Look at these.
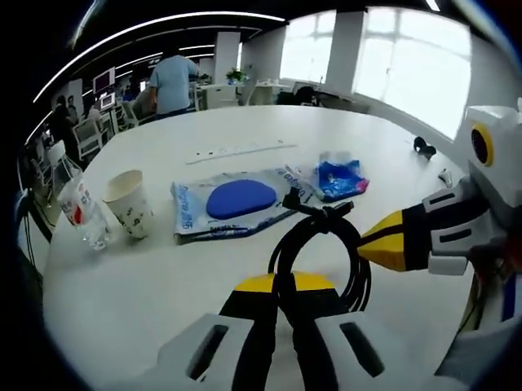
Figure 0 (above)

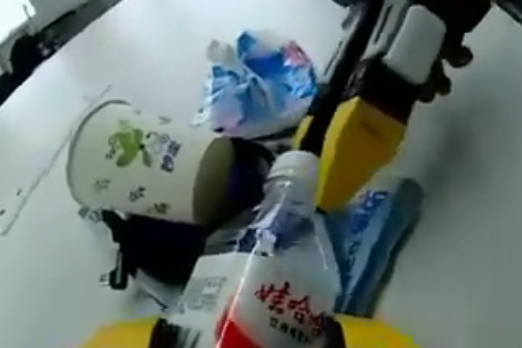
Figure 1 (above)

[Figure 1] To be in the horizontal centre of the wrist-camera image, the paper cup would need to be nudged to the right.
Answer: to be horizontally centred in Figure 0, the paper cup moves right.
